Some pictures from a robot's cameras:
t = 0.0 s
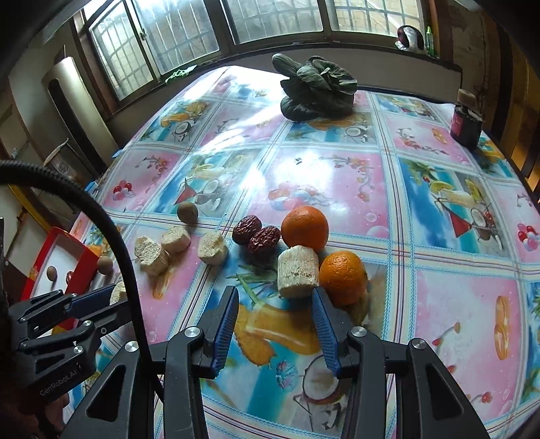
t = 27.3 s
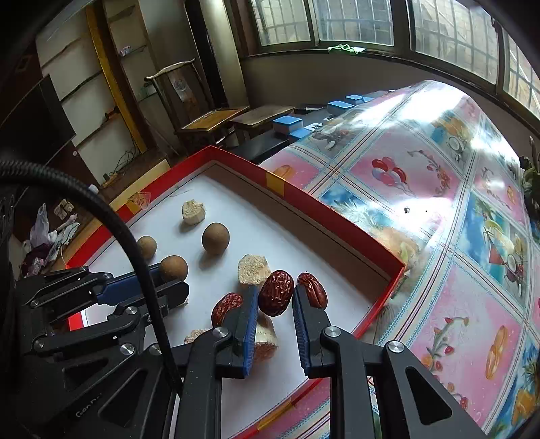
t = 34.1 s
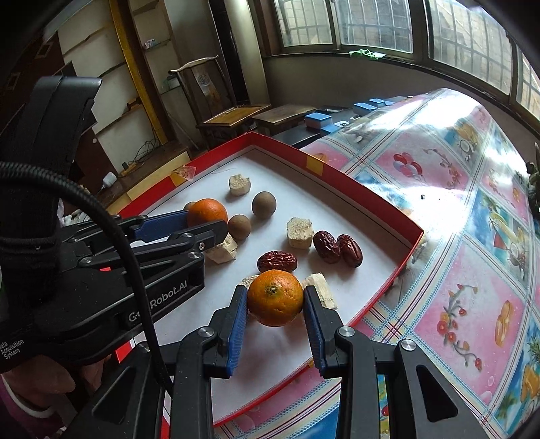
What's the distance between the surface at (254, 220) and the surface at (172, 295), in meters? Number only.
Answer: 0.138
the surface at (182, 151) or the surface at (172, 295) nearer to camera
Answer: surface at (172, 295)
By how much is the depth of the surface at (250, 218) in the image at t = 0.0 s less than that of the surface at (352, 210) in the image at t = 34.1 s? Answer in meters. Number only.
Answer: 0.029
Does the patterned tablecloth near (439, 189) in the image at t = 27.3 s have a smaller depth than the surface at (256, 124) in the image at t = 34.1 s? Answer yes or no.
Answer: Yes
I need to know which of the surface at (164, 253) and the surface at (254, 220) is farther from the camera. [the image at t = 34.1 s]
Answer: surface at (254, 220)
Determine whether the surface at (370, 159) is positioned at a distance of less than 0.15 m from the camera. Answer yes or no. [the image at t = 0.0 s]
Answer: No
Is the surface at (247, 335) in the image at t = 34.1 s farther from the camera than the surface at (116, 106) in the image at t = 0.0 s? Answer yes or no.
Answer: No
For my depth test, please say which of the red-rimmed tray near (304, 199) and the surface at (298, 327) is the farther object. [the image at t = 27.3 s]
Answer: red-rimmed tray near (304, 199)
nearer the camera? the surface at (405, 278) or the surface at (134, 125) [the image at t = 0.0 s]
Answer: surface at (405, 278)
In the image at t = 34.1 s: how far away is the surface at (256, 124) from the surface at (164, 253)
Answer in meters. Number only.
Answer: 1.402
